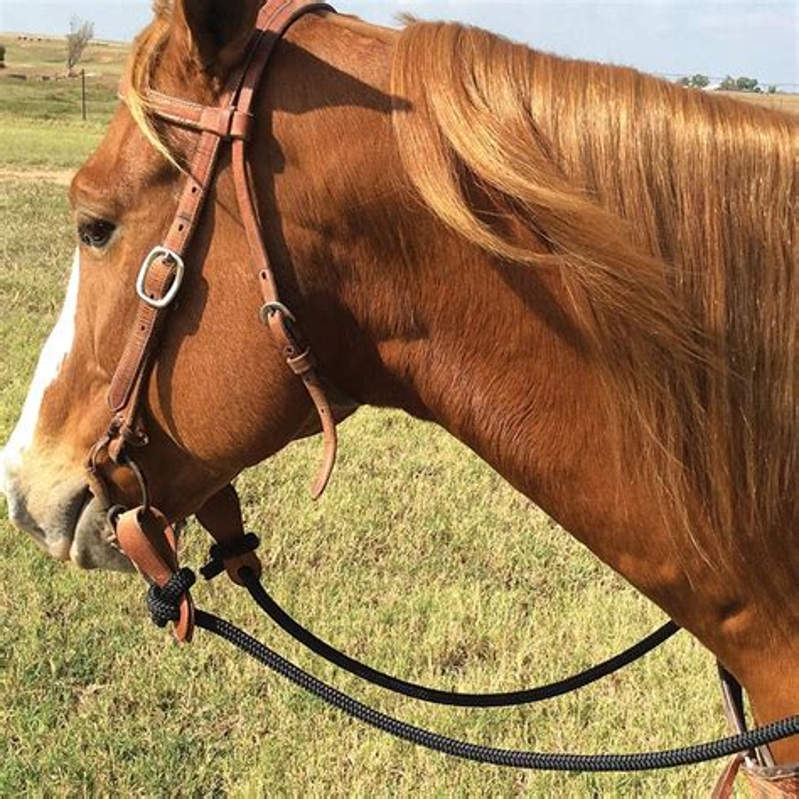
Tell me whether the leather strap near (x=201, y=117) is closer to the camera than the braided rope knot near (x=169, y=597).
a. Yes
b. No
a

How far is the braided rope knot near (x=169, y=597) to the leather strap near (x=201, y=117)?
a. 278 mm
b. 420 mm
b

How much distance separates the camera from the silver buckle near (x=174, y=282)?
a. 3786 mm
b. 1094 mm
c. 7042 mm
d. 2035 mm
b

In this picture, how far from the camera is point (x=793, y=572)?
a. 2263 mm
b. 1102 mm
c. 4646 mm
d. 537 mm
b

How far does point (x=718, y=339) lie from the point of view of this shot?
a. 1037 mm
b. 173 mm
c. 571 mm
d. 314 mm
a

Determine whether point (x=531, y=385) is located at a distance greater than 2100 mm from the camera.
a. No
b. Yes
a

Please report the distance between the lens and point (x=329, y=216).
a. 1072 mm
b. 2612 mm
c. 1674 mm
a

